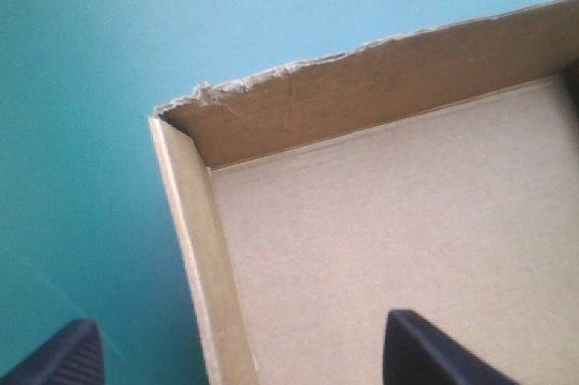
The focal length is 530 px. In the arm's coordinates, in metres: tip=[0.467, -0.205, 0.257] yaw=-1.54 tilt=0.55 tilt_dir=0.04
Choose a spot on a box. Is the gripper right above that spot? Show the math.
Box: at (401, 170)
Spot straight below the gripper: (243, 330)
Gap right in the picture: about 0.090 m
Gap up in the picture: about 0.084 m
Picture right, in the arm's axes = (cos(yaw), sin(yaw)) = (cos(-1.54), sin(-1.54)) = (0.031, -1.000)
Picture up, in the arm's axes = (-sin(yaw), cos(yaw)) = (1.000, 0.031)
Move = gap right * picture right + gap up * picture up = 0.090 * (0.031, -1.000) + 0.084 * (1.000, 0.031) = (0.087, -0.087) m
Goal = tip + move = (0.467, -0.205) + (0.087, -0.087) = (0.554, -0.292) m
Distance to move = sqrt(0.087^2 + (-0.087)^2) = 0.123 m
Lined up (within 0.02 m)? 0.123 >= 0.02, so no
